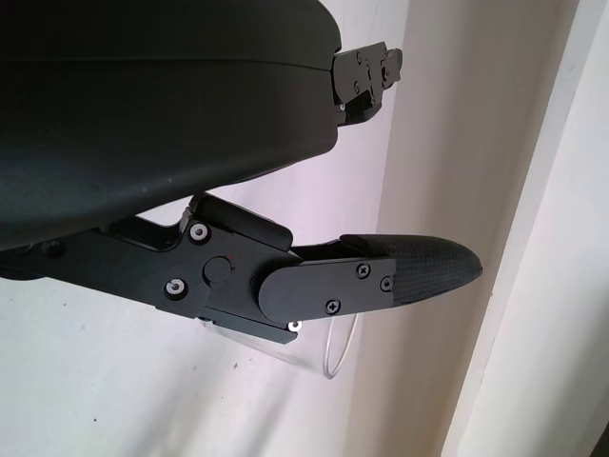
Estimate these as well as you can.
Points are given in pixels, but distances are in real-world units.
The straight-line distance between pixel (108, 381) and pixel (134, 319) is 1.5 inches.
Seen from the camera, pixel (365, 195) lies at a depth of 22.4 inches.
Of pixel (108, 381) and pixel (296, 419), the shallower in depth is pixel (108, 381).
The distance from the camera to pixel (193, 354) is 11.6 inches.
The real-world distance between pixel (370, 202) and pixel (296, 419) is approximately 13.4 inches.
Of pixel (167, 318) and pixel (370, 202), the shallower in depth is pixel (167, 318).
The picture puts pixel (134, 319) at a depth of 9.3 inches.
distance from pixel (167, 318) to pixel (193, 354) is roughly 1.9 inches
